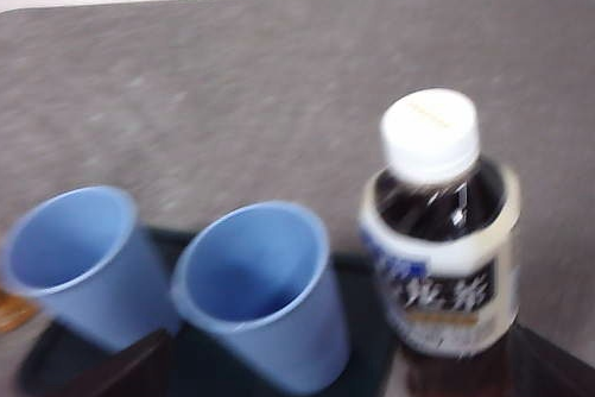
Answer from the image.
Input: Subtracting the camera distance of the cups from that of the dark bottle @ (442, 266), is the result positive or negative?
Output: Negative.
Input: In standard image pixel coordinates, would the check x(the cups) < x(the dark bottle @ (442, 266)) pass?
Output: Yes.
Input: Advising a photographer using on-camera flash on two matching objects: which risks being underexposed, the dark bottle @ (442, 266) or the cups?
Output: The cups.
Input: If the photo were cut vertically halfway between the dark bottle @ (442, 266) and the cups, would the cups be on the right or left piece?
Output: Left.
